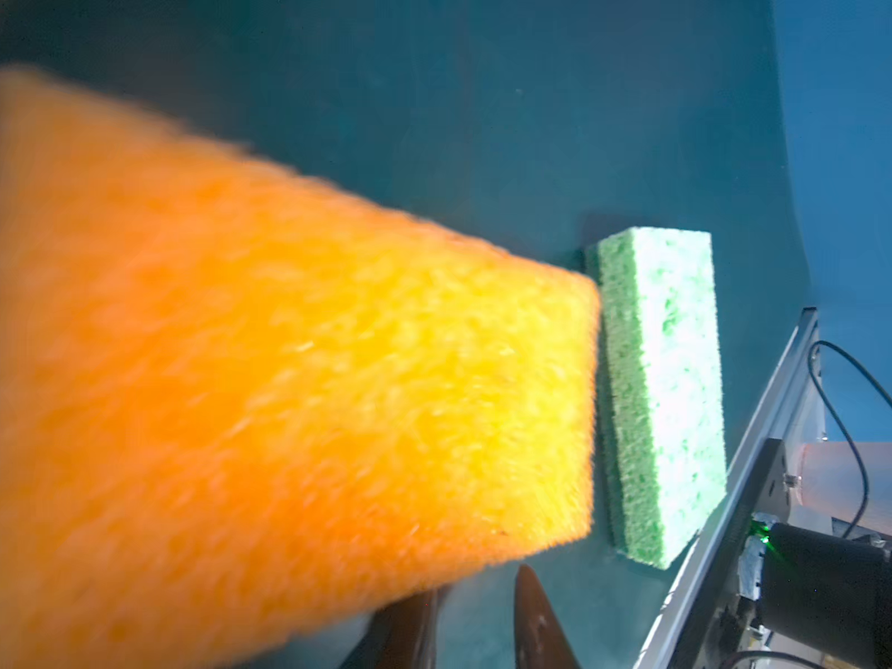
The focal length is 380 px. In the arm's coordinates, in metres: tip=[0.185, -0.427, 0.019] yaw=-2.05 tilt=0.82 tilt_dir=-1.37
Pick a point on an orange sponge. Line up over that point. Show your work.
Orange sponge: at (279, 423)
Going straight down, the gripper lands at: (450, 567)
Offset right in the image ≈ -0.045 m
Offset up in the image ≈ 0.042 m
Image right, in the arm's axes = (cos(yaw), sin(yaw)) = (cos(-2.05), sin(-2.05)) = (-0.461, -0.887)
Image up, in the arm's axes = (-sin(yaw), cos(yaw)) = (0.887, -0.461)
Move = offset right · image right + offset up · image up = -0.045 · (-0.461, -0.887) + 0.042 · (0.887, -0.461) = (0.058, 0.021) m
Goal = tip + move = (0.185, -0.427) + (0.058, 0.021) = (0.243, -0.406) m
Length of the move = √(0.058² + 0.021²) = 0.062 m
Already lined up (within 0.02 m)? 0.062 ≥ 0.02, so no
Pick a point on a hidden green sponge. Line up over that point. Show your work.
Hidden green sponge: at (650, 266)
Going straight down, the gripper lands at: (450, 567)
Offset right in the image ≈ 0.070 m
Offset up in the image ≈ 0.082 m
Image right, in the arm's axes = (cos(yaw), sin(yaw)) = (cos(-2.05), sin(-2.05)) = (-0.461, -0.887)
Image up, in the arm's axes = (-sin(yaw), cos(yaw)) = (0.887, -0.461)
Move = offset right · image right + offset up · image up = 0.070 · (-0.461, -0.887) + 0.082 · (0.887, -0.461) = (0.040, -0.100) m
Goal = tip + move = (0.185, -0.427) + (0.040, -0.100) = (0.225, -0.527) m
Length of the move = √(0.040² + (-0.100)²) = 0.108 m
Already lined up (within 0.02 m)? 0.108 ≥ 0.02, so no
